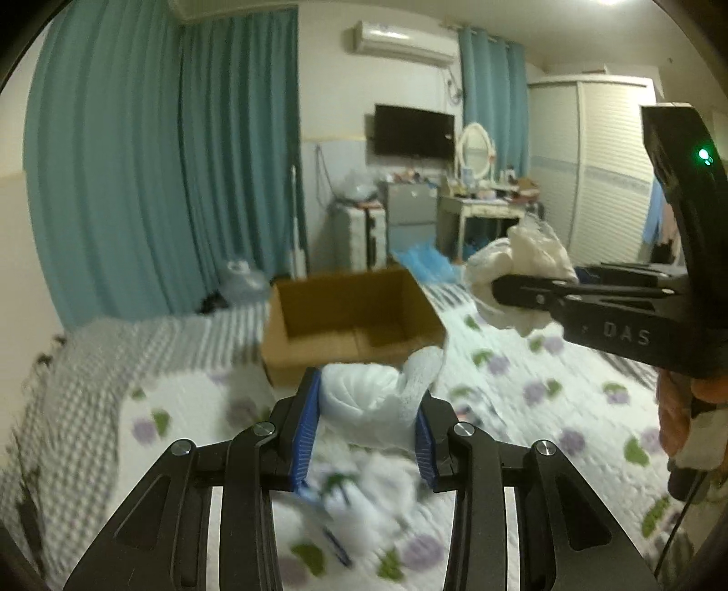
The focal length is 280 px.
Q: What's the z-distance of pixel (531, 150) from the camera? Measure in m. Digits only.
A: 2.17
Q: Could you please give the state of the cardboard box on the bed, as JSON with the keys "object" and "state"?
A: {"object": "cardboard box", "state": "open"}
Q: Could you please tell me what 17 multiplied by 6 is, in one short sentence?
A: 17 multiplied by 6 is 102.
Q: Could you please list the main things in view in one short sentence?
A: There are teal curtains, a bed with a floral cover, a cardboard box, white bundled fabric items, a wall-mounted TV, an air conditioner, a suitcase, a dressing table with a mirror, a wardrobe and black grippers.
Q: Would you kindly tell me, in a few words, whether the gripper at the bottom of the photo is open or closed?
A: Partly open, gripping a white item
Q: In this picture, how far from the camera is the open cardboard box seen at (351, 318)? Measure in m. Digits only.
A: 0.49
